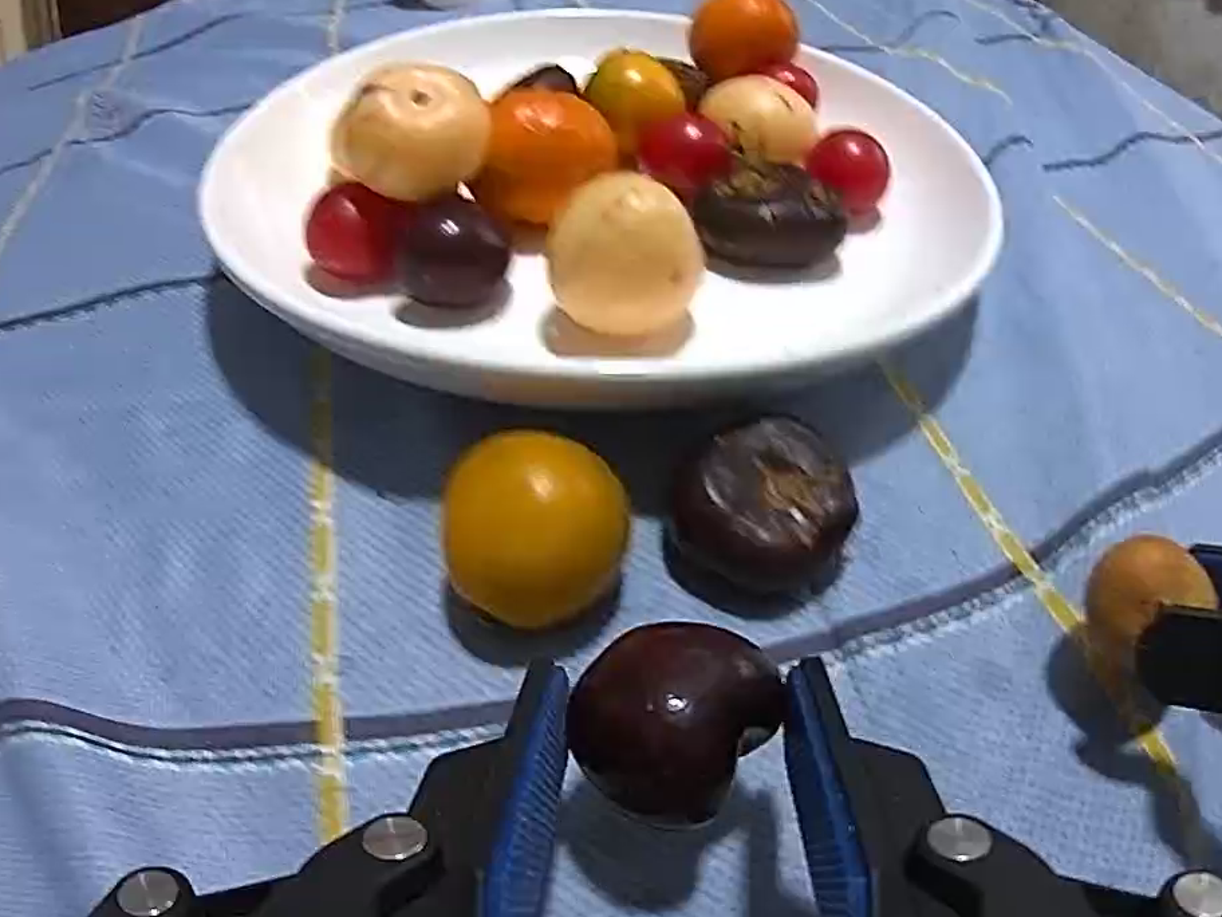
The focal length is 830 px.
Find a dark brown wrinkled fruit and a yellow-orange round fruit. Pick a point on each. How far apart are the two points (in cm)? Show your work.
Dark brown wrinkled fruit: at (767, 504), depth: about 16.7 cm
Yellow-orange round fruit: at (535, 527), depth: about 14.7 cm
Offset in the image plane: about 4.4 cm
Depth offset = 16.7 - 14.7 = 2.0 cm
Distance = sqrt(offset in the image plane^2 + depth offset^2) = sqrt(4.4^2 + 2.0^2) = 4.8 cm
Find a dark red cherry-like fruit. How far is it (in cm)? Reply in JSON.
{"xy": [673, 721], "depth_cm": 11.0}
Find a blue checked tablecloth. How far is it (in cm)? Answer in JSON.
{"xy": [16, 538], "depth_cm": 15.9}
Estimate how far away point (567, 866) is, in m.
0.13
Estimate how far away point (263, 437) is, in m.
0.20
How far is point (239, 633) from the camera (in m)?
0.16
